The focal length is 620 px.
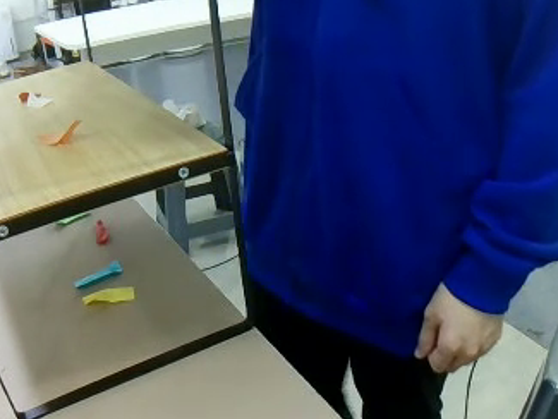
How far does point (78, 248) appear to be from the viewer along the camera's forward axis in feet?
2.156

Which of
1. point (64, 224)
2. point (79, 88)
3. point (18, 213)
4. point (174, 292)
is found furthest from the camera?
point (64, 224)

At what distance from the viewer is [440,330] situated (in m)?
0.540

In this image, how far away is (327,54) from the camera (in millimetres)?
513

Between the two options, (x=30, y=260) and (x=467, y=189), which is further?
(x=30, y=260)

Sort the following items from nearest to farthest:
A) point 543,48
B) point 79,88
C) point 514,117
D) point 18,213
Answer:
point 18,213, point 543,48, point 514,117, point 79,88

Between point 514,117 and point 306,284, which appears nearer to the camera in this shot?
point 514,117

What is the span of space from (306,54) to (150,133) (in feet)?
0.532

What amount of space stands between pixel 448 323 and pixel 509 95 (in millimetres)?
203

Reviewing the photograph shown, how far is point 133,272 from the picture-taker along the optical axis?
0.605 meters

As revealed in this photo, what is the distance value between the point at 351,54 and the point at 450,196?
146mm

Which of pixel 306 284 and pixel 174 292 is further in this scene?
pixel 306 284

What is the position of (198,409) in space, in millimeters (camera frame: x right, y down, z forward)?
(-60, 146, 435)

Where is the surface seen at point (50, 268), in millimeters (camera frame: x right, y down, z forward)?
(-241, 59, 619)

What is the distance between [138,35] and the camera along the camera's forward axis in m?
1.778

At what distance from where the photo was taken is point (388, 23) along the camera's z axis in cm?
47.4

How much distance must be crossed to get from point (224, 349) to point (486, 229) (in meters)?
0.239

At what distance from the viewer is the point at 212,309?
54.4cm

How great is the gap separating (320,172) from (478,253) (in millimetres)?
166

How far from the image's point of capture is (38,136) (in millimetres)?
504

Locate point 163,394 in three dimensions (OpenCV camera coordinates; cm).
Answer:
(-8.8, 13.9, 44.9)

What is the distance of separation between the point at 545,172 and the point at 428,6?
6.21 inches

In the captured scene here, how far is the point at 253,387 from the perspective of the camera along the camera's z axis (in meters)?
0.453
